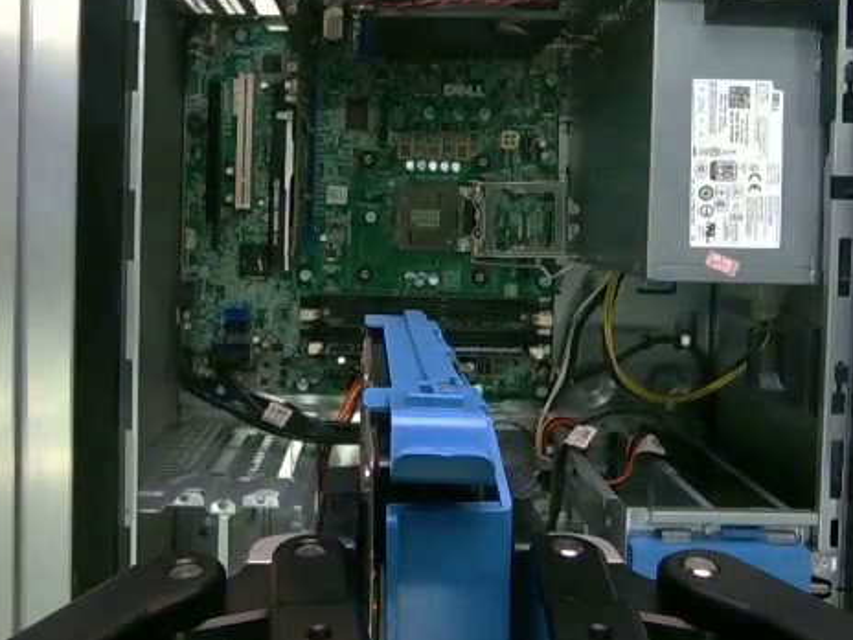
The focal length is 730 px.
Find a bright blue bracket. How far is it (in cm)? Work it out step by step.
Pixel: (449, 547)
Edges: (392, 487), (504, 477)
Span in the image = √((504 - 392)² + (487 - 477)²) = 112 px
Actual span ≈ 2.0 cm
Distance from the camera = focal length · actual span / span in the image = 730 · 2.0 / 112 = 13.0 cm
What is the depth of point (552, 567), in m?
0.110
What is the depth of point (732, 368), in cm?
41.6
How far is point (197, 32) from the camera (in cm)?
47.5
